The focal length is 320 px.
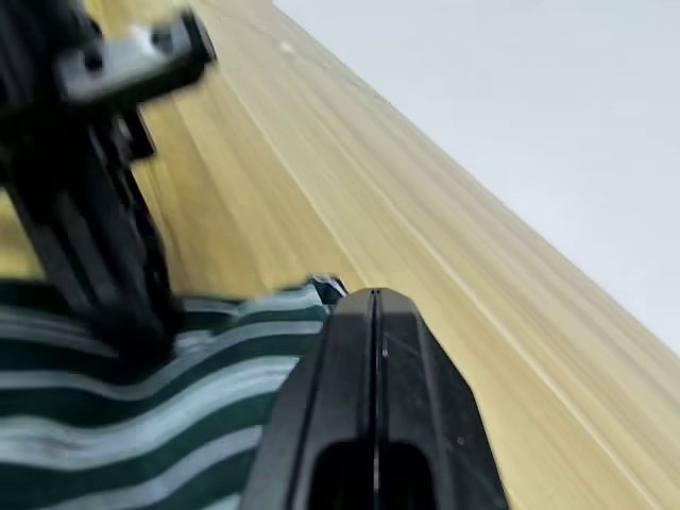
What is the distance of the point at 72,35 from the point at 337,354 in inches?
5.28

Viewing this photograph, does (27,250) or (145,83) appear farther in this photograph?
(27,250)

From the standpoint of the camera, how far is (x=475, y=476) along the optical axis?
0.051 metres

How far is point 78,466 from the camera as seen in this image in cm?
11.8

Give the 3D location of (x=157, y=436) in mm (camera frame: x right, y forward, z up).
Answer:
(-78, 132, -67)

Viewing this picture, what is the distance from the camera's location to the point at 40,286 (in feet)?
0.434

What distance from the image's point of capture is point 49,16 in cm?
9.5

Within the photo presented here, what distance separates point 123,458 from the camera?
0.126 m

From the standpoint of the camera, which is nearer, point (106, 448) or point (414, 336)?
point (414, 336)

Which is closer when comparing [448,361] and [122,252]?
[448,361]

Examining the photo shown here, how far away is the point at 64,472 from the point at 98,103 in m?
0.128

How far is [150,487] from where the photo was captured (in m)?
0.122

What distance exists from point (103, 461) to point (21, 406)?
0.115 ft

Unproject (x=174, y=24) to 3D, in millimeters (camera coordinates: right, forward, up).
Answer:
(-55, 101, 78)

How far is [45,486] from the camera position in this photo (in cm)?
10.8

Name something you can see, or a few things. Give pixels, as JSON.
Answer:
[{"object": "striped cloth", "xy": [159, 415]}]

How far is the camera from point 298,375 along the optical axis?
6.2cm

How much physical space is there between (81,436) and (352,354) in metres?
0.128
